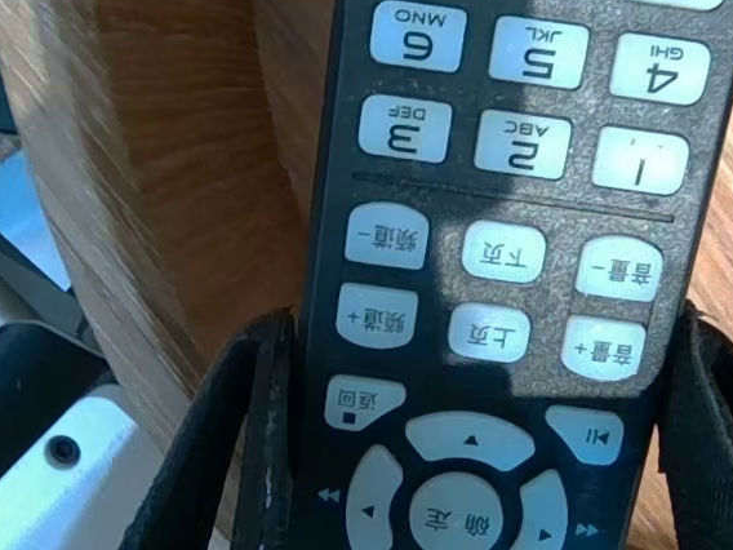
Operator: What is the depth value of point (399, 548)? (in millimeters) Leave out the unit.
Robot: 109
Operator: Of point (94, 266) and point (527, 114), which sits deeper in the scene?
Robot: point (94, 266)
Operator: How much distance separates the camera from point (722, 56)? (in millimeters) Leave out the unit.
Robot: 98
Operator: Guess how far point (732, 13) is from the lens. (in millimeters) Leave out the unit.
Robot: 97
Operator: I want to know how far point (525, 531) is from the camera. (in millimeters) Leave out the unit.
Robot: 108
Operator: depth from camera for point (671, 350)
(in millimeters) Leave out the unit.
Robot: 104
